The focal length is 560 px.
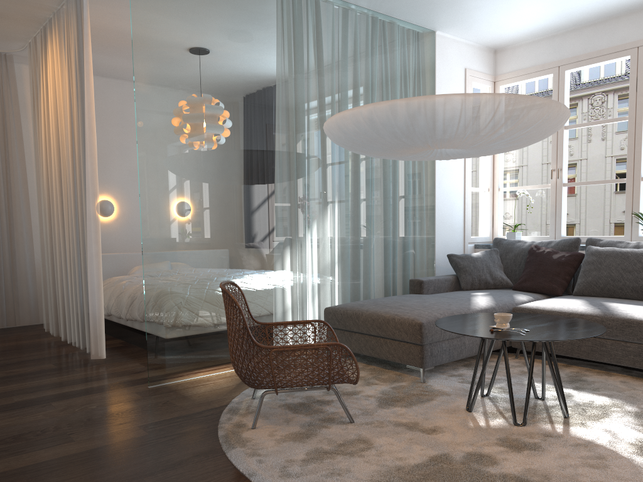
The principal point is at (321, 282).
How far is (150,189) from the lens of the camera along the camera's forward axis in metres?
3.49

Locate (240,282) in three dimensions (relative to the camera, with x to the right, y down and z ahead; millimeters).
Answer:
(-578, -4, 3946)

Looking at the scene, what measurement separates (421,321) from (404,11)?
2757 mm

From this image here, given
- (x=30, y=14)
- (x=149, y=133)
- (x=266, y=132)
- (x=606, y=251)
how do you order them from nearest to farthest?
(x=149, y=133), (x=266, y=132), (x=606, y=251), (x=30, y=14)

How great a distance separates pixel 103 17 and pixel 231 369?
3154 millimetres

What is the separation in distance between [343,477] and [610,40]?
4.61m

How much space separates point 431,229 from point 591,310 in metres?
1.85

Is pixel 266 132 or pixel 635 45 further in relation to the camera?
pixel 635 45

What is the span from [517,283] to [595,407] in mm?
1856

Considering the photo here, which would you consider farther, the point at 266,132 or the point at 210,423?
the point at 266,132

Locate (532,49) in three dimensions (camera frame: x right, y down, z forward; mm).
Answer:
(2054, -2271, 5399)

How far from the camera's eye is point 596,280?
13.8 feet

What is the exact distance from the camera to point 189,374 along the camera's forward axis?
3.74 meters

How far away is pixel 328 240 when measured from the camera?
444cm

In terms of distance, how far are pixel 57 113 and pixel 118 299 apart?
1.63 m

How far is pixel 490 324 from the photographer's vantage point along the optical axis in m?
2.94

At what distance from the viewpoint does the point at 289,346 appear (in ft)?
8.66

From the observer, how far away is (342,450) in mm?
2475

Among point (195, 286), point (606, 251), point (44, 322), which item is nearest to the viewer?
point (195, 286)

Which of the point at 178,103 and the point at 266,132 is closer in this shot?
the point at 178,103

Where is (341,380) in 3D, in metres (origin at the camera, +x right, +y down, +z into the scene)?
(0.10, 0.49, 2.76)

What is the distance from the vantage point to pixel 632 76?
4727 millimetres

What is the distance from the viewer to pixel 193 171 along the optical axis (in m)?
3.67
